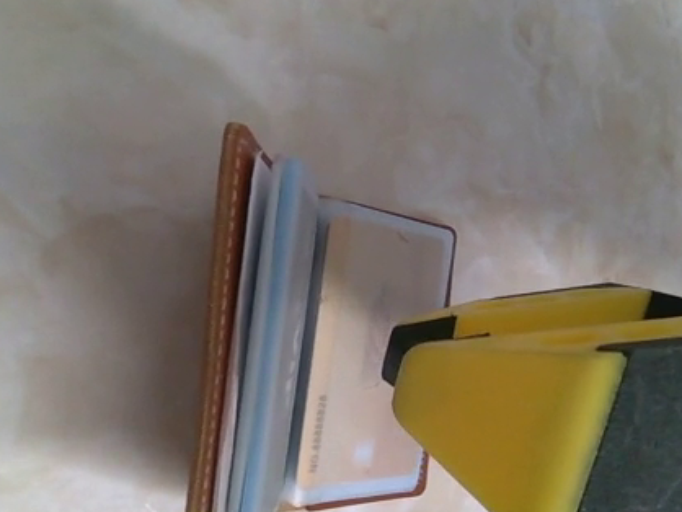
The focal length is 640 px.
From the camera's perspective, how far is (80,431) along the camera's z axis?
0.16 m

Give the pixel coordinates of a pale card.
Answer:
(374, 357)

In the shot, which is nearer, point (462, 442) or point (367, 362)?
point (462, 442)

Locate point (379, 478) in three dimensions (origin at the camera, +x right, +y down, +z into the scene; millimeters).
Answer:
(13, 76, 215)

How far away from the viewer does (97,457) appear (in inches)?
6.29

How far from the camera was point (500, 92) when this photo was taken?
27.1 centimetres

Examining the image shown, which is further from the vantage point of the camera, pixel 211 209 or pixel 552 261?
pixel 552 261

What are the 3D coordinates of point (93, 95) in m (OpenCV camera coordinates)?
(-0.061, -0.040, 0.157)

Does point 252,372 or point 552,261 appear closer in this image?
point 252,372

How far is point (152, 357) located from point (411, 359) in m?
0.08

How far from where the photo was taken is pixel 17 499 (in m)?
0.15

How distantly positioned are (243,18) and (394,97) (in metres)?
0.06

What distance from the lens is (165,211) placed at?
171mm

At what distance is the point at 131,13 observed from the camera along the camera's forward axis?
16.3cm

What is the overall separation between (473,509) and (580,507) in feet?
0.64

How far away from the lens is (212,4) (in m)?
0.18

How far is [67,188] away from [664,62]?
0.33 meters

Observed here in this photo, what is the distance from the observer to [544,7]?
288 mm
